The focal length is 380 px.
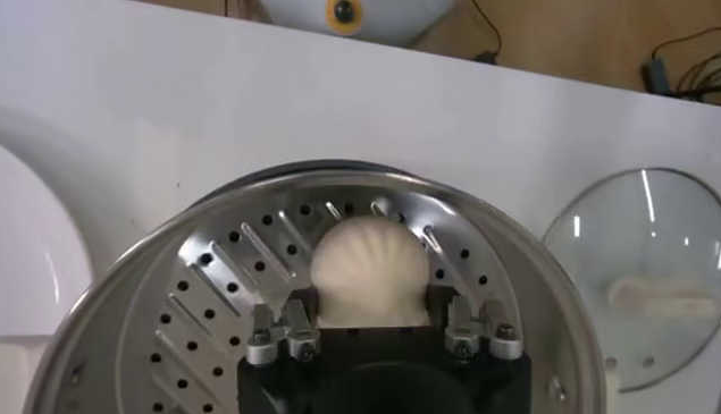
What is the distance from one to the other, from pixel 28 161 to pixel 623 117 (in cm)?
61.6

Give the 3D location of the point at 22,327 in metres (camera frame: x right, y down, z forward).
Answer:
(-0.325, 0.116, 0.356)

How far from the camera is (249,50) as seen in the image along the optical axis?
0.36 m

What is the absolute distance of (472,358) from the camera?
0.15 metres

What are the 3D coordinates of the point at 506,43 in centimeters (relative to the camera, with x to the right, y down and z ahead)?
(44.3, -49.4, 113.1)

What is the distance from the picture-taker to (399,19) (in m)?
0.86

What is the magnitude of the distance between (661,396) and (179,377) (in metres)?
0.58

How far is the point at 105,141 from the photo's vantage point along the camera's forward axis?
1.147ft

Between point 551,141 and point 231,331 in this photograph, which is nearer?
point 231,331

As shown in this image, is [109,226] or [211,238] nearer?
[211,238]

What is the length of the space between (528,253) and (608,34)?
133.7 cm

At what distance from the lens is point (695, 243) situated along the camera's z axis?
0.46 metres

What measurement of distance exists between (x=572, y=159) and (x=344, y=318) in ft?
1.15

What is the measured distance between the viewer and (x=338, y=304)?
0.22 meters

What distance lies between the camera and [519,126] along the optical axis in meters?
0.41

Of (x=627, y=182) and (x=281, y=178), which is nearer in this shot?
(x=281, y=178)

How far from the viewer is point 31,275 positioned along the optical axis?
35.0cm

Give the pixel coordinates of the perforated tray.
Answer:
[212,294]
